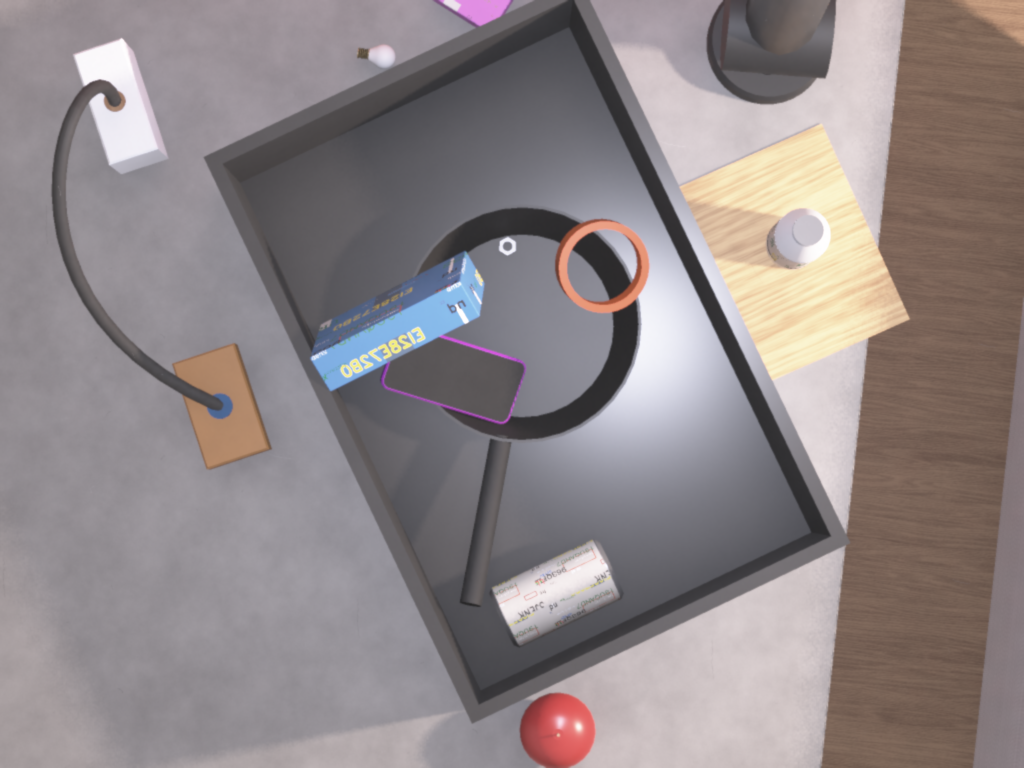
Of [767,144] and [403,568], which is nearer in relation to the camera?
[403,568]

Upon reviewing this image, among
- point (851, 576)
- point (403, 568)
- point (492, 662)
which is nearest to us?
point (403, 568)

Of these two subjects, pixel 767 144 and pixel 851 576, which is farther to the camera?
pixel 851 576

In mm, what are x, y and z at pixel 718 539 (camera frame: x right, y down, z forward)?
(210, 158, 2669)

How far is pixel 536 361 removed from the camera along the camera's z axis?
267.1 cm

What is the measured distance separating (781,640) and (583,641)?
0.662 ft

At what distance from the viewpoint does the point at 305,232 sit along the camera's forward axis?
2679 millimetres

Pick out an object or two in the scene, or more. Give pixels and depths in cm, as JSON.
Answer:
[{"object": "can", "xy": [556, 593], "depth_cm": 260.1}]

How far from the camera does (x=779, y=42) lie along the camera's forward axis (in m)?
2.501

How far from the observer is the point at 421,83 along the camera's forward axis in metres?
2.600

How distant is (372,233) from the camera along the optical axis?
2679mm

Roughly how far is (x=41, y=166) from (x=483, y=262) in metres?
0.463

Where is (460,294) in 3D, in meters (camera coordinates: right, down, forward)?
(-0.048, -0.084, 2.465)

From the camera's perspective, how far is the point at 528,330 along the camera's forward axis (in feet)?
8.766

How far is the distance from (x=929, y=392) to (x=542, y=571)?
1.011m

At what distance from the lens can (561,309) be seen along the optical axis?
2673 millimetres

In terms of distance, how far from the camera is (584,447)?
2.672 metres

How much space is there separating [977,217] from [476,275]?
1141 mm
